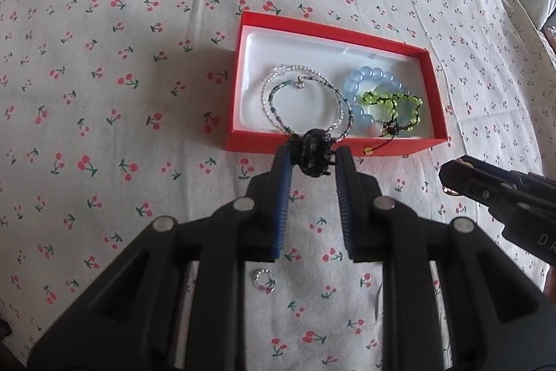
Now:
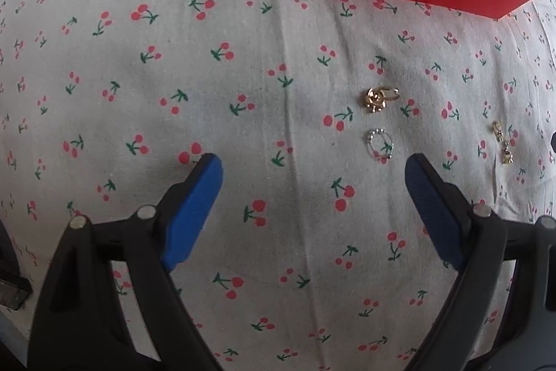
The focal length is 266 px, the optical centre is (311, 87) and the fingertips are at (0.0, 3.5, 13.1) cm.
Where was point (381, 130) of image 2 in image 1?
[267, 270]
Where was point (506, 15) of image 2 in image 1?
[418, 152]
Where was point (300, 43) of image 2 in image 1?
[202, 206]
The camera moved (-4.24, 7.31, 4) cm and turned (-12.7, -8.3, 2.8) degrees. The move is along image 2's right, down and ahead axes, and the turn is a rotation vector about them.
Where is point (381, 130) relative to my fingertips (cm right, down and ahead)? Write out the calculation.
In image 1: (267, 270)
Lens distortion: too large to triangulate
Estimated depth: about 14.8 cm
Right of the camera: about 4.0 cm
Down from the camera: about 2.5 cm
Offset = (right, down, depth) - fingertips = (4.0, 2.5, 14.8) - (0.0, 3.5, 13.1) = (4.0, -1.0, 1.7) cm
Between the fingers? no
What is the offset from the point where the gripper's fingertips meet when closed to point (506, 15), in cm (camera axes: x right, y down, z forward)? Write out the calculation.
In image 1: (418, 152)
Lens distortion: too large to triangulate
Estimated depth: about 20.7 cm
Right of the camera: about 19.6 cm
Down from the camera: about -7.2 cm
Offset = (right, down, depth) - fingertips = (19.6, -7.2, 20.7) - (0.0, 3.5, 13.1) = (19.6, -10.7, 7.6) cm
Between the fingers? no
